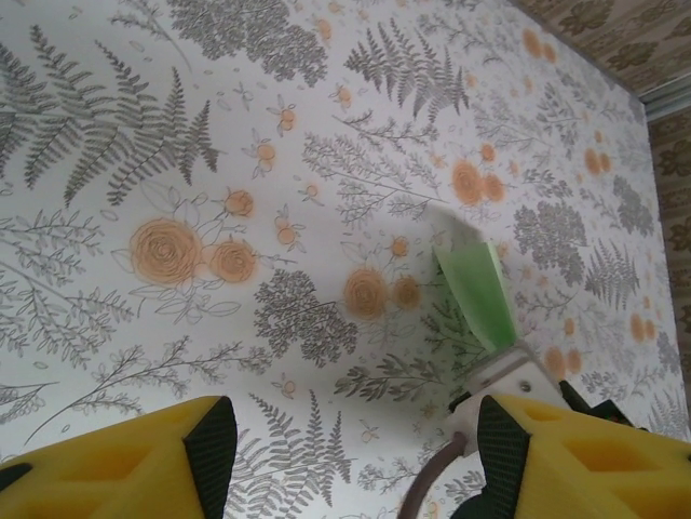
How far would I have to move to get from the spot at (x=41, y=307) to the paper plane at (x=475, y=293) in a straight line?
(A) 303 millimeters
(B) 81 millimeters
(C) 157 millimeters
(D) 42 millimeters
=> (A) 303 millimeters
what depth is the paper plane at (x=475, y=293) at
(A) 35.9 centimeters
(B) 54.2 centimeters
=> (A) 35.9 centimeters
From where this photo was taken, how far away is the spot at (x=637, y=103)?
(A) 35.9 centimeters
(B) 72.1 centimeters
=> (B) 72.1 centimeters
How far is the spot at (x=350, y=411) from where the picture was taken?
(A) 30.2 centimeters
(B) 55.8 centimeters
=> (A) 30.2 centimeters
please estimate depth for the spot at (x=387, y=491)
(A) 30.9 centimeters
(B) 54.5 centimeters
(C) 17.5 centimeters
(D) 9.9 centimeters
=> (A) 30.9 centimeters
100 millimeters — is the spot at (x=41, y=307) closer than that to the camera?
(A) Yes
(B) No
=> (B) No
